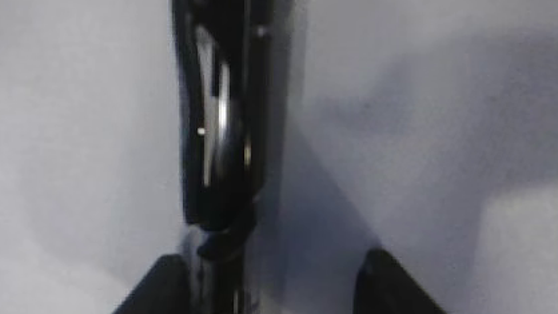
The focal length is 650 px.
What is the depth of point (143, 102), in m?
0.115
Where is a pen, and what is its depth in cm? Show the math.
Location: (226, 175)
Endpoints: (181, 165), (264, 169)
Span in pixels = √((264 − 181)² + (169 − 165)²) = 83 px
Actual span ≈ 1.4 cm
Depth = focal length × actual span / span in pixels = 650 × 1.4 / 83 = 11.0 cm
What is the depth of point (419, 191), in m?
0.114
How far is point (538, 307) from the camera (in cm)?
11.8
